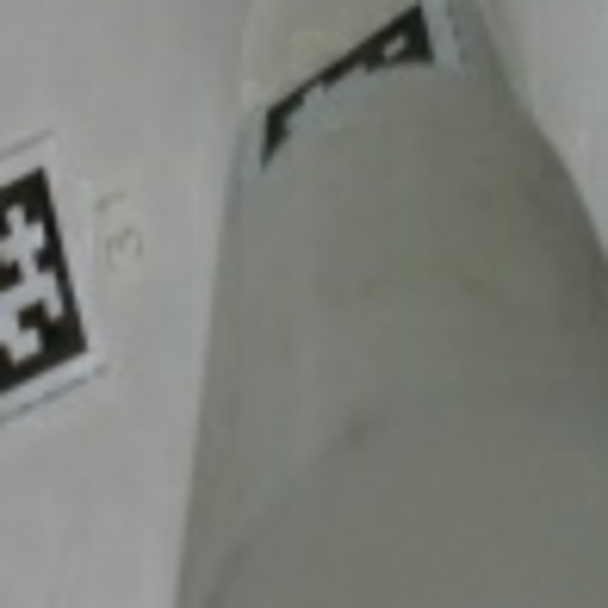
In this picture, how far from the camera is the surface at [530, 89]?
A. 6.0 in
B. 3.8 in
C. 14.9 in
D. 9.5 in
A. 6.0 in

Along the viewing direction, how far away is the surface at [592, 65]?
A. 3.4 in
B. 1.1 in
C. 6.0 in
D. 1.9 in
C. 6.0 in

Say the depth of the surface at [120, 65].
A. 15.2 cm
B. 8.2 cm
A. 15.2 cm

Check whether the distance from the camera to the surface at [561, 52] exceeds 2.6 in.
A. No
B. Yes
B. Yes

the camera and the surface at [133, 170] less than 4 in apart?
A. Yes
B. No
B. No

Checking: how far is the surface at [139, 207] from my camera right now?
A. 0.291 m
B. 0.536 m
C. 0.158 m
C. 0.158 m

